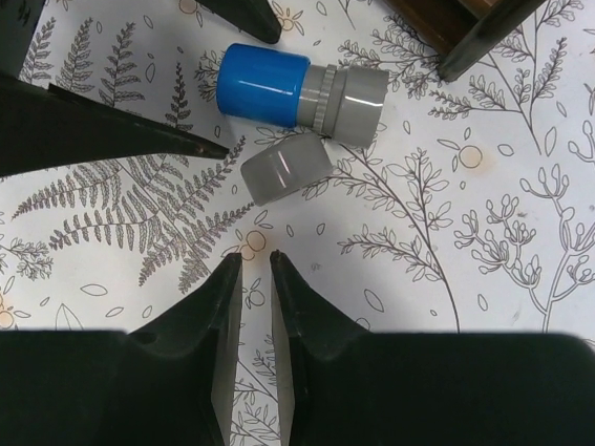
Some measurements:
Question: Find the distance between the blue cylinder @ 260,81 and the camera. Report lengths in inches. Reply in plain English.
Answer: The distance between the lens and the blue cylinder @ 260,81 is 5.8 inches.

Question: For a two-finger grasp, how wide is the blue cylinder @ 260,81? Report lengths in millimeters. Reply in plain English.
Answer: For the blue cylinder @ 260,81, the width is 30 millimeters.

